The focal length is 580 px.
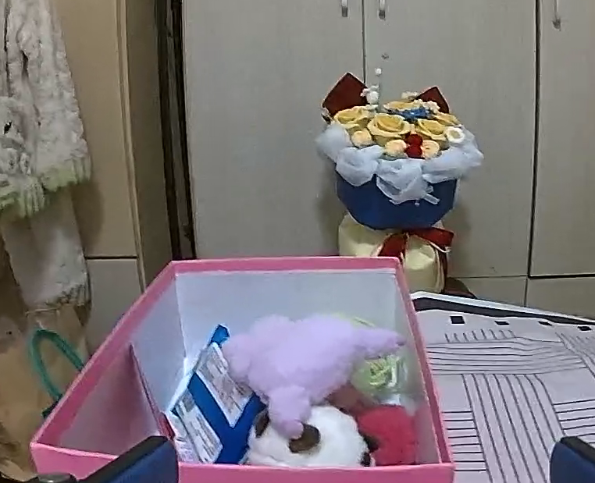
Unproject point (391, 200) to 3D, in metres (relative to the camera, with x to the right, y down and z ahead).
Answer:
(0.145, -0.064, 0.898)

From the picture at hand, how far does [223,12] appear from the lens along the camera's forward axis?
1.084m

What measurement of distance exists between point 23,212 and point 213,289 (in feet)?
2.446

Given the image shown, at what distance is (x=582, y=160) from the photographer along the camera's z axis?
3.685 ft

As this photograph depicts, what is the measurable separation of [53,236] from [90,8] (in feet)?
1.707

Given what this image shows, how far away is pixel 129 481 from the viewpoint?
0.364 feet

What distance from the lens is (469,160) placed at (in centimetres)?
90.1

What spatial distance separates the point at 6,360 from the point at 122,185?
472 millimetres

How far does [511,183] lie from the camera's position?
114.7 centimetres

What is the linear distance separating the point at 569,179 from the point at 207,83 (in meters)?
0.771

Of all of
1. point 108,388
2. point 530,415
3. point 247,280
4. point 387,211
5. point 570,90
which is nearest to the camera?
point 108,388

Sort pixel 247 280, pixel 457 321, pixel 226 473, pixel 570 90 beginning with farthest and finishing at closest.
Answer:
pixel 570 90
pixel 457 321
pixel 247 280
pixel 226 473

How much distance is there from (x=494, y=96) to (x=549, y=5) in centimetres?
23.1

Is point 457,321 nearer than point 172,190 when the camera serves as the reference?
Yes

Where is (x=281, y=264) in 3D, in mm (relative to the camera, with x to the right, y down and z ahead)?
(-14, 19, 512)

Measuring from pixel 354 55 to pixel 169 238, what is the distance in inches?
26.05

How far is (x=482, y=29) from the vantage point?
106.6cm

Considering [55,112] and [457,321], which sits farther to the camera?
[55,112]

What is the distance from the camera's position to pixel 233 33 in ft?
3.588

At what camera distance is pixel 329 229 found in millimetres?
1190

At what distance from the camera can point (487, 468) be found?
0.387 m

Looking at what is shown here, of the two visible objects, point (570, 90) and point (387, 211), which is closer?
point (387, 211)

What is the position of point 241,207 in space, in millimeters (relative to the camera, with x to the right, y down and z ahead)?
(-114, -69, 1186)
